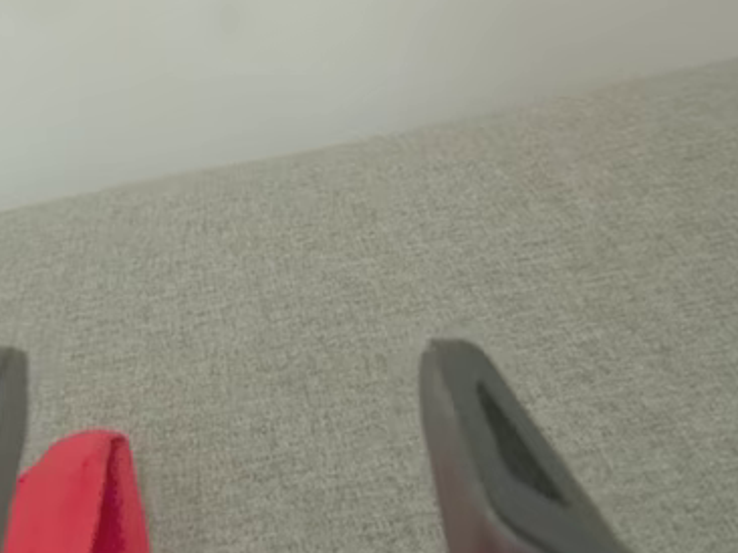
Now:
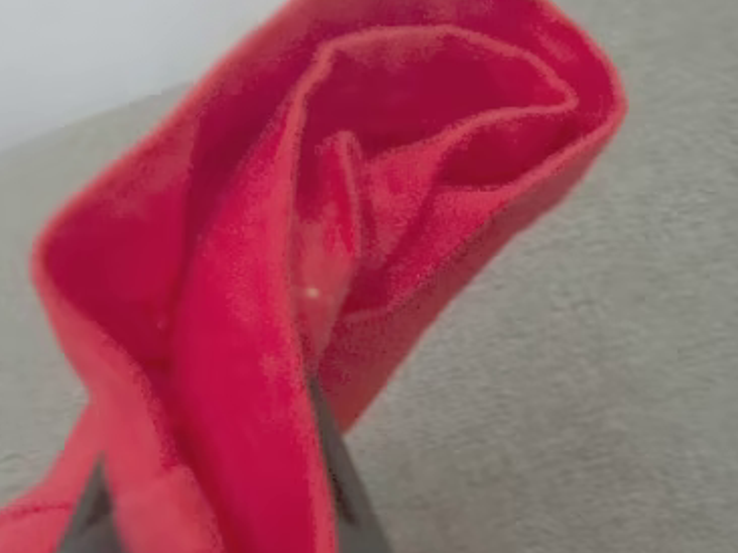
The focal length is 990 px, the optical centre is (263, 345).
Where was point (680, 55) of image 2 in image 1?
out of view
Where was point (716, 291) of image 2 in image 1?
out of view
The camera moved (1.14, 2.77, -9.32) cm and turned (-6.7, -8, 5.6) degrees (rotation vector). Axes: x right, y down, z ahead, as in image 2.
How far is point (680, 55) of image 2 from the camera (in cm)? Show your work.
In image 1: out of view, so can't triangulate
Estimated depth ≈ 30.2 cm
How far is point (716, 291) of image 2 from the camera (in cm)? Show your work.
In image 1: out of view, so can't triangulate
Estimated depth ≈ 23.4 cm
